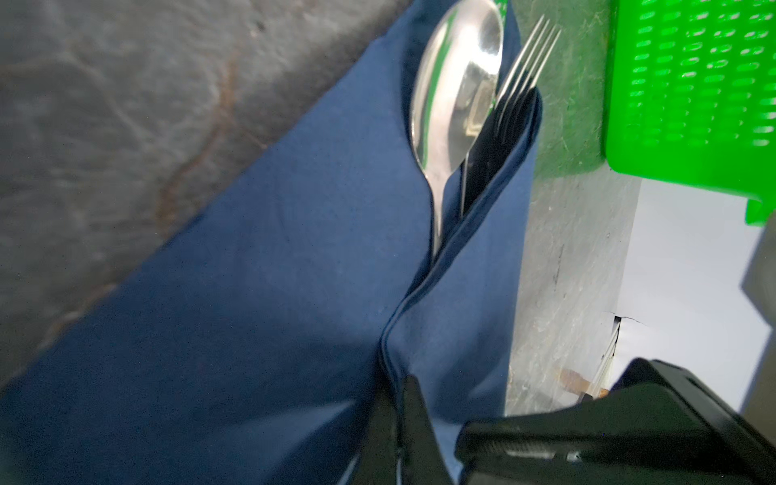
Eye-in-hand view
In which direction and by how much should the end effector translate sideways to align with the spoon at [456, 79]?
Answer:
1.9 centimetres right.
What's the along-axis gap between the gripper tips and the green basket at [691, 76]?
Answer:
13.2 centimetres.
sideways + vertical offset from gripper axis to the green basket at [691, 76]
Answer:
19.1 centimetres right; 9.6 centimetres up.
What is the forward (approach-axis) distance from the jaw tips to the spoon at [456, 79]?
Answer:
2.5 centimetres.
